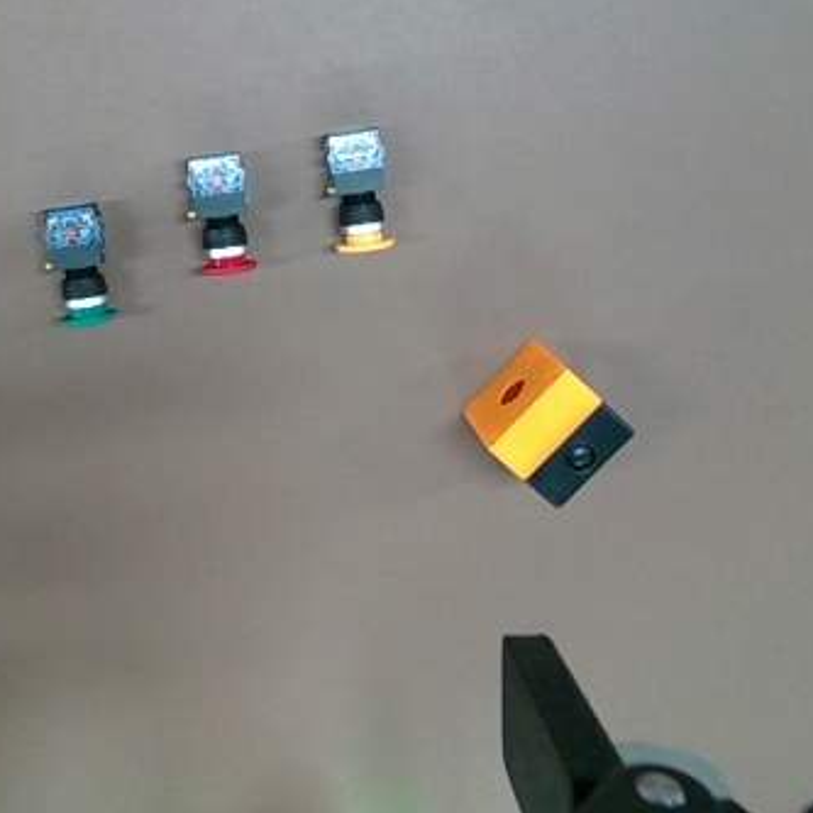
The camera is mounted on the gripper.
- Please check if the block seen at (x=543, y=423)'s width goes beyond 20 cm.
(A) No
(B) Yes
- (A) No
